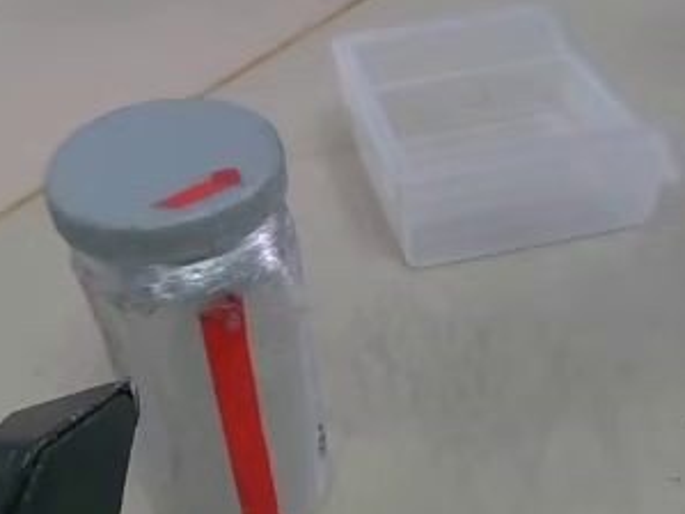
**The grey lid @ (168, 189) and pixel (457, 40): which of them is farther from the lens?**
Pixel (457, 40) is deeper.

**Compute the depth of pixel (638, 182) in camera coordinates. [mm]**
Pixel (638, 182) sits about 316 mm away.

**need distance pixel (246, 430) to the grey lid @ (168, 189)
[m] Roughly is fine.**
roughly 0.06 m

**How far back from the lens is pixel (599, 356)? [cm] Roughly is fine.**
28 cm from the camera.

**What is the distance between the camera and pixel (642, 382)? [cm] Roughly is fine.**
It's 27 cm away.

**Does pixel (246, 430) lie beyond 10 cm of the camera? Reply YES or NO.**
YES.

